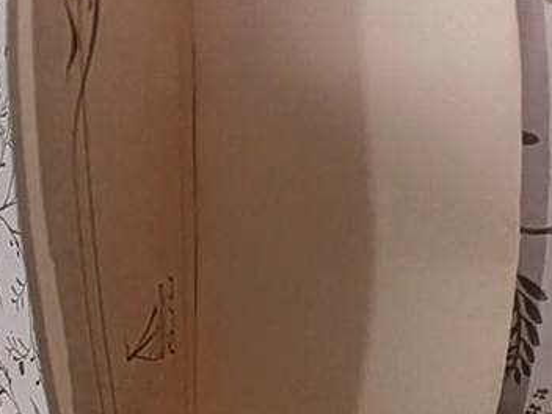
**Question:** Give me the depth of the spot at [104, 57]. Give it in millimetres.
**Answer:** 72 millimetres.

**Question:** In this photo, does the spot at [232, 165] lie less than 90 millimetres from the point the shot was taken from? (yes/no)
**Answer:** No.

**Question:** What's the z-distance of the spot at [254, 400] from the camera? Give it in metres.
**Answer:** 0.115 metres.

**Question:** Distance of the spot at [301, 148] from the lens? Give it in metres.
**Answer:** 0.104 metres.

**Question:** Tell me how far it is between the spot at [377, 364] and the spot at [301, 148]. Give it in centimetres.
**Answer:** 4.4 centimetres.

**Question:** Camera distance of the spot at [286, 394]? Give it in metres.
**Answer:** 0.110 metres.

